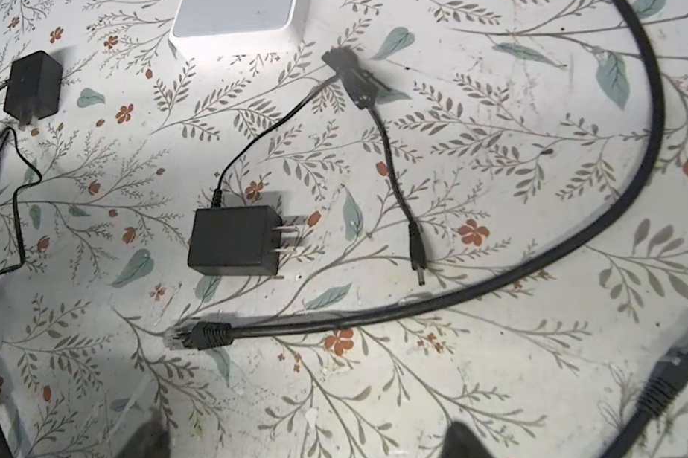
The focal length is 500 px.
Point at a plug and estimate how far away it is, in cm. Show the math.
Pixel: (233, 234)
Opposite edges: (190, 240), (281, 240)
Apparent size = 281 − 190 = 91 px
Actual size ≈ 5.5 cm
Distance from the camera = focal length × actual size / apparent size = 500 × 5.5 / 91 = 30.2 cm
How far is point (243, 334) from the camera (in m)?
0.29
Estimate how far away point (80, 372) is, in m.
0.32
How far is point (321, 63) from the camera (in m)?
0.36
